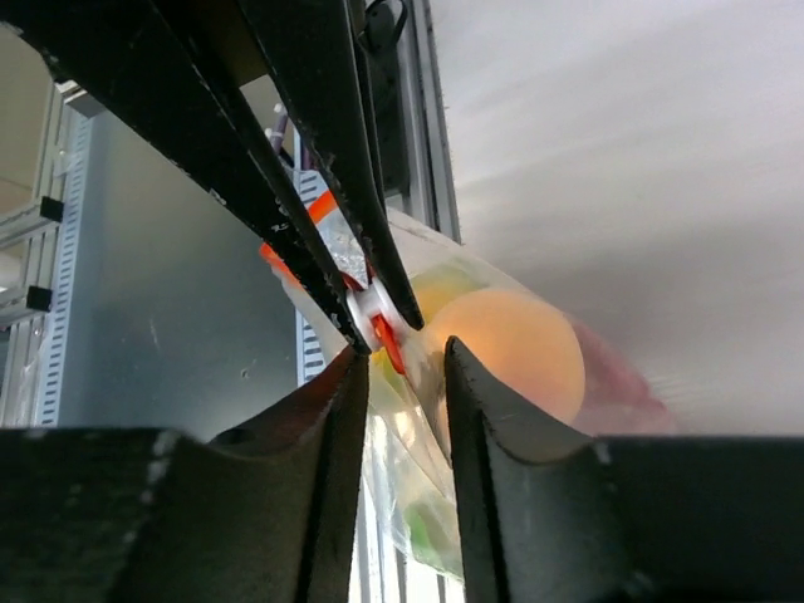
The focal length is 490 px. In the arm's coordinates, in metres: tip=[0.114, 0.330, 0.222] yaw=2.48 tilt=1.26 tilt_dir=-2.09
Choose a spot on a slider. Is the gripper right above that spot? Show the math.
Slider: pixel (374, 309)
Spot straight below the gripper: (536, 424)
Offset right in the image ≈ 0.000 m
Offset up in the image ≈ 0.010 m
Image right, in the arm's axes = (cos(yaw), sin(yaw)) = (cos(2.48), sin(2.48)) = (-0.789, 0.614)
Image up, in the arm's axes = (-sin(yaw), cos(yaw)) = (-0.614, -0.789)
Move = offset right * image right + offset up * image up = 0.000 * (-0.789, 0.614) + 0.010 * (-0.614, -0.789) = (-0.006, -0.008) m
New position = tip + move = (0.114, 0.330) + (-0.006, -0.008) = (0.108, 0.322) m
Length of the move = sqrt((-0.006)^2 + (-0.008)^2) = 0.010 m
Lined up (within 0.02 m)? 0.010 < 0.02, so yes
